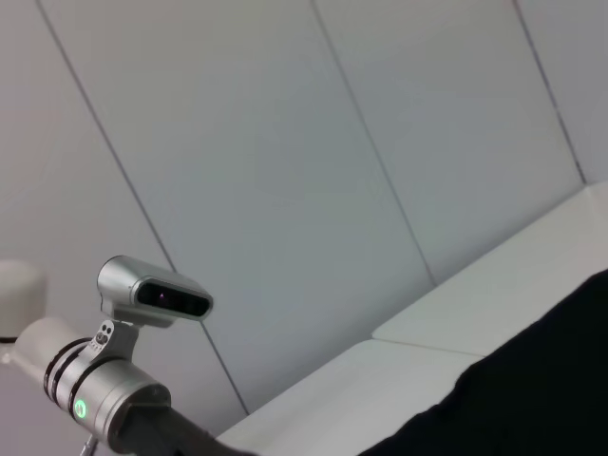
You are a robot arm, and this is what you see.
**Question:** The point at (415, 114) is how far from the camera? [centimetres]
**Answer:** 99 centimetres

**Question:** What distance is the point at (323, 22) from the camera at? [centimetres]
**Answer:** 93 centimetres

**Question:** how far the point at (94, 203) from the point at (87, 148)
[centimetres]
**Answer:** 8 centimetres

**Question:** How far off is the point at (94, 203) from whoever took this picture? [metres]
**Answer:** 0.79 metres

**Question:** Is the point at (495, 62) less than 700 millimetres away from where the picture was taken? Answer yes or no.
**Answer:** no

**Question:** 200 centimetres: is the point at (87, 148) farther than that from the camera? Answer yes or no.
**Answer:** no

